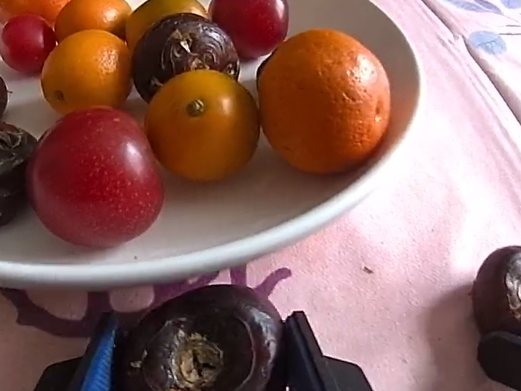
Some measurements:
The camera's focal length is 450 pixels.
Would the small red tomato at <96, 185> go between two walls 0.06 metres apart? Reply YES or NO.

YES

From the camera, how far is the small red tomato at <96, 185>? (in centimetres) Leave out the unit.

11.4

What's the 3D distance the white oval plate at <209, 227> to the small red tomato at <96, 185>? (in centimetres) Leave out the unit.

4.2

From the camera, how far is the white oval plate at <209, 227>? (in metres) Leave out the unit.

0.141

